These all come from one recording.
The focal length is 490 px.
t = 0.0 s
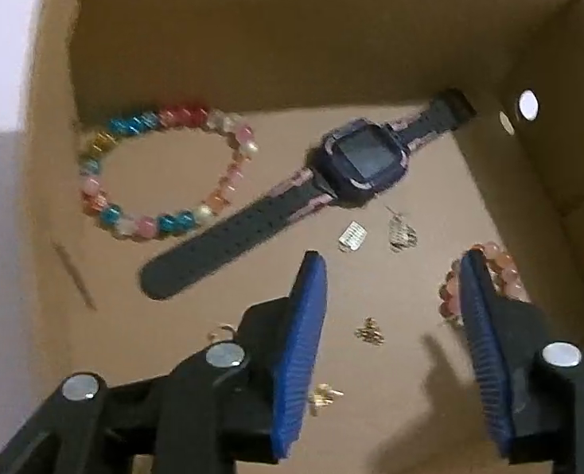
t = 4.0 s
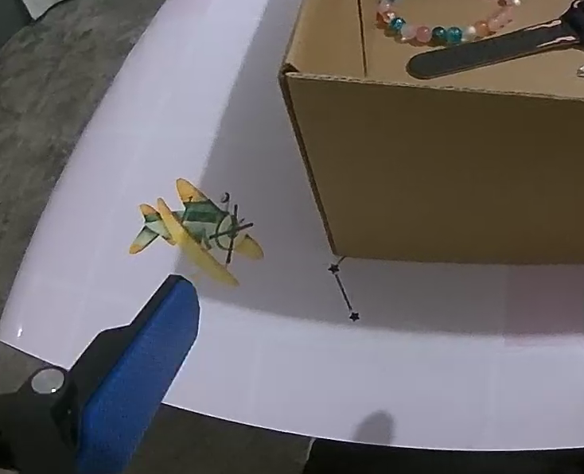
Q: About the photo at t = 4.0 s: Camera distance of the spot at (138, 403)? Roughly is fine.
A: 9 centimetres
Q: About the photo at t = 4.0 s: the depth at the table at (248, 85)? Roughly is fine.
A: 28 centimetres
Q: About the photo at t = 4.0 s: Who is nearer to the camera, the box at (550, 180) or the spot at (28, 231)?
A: the box at (550, 180)
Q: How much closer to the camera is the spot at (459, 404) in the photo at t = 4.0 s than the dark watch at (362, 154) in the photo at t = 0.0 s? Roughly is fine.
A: 8 centimetres
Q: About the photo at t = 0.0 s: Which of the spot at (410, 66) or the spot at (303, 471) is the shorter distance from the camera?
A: the spot at (303, 471)
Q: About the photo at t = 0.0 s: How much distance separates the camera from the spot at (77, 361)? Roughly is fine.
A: 20 centimetres
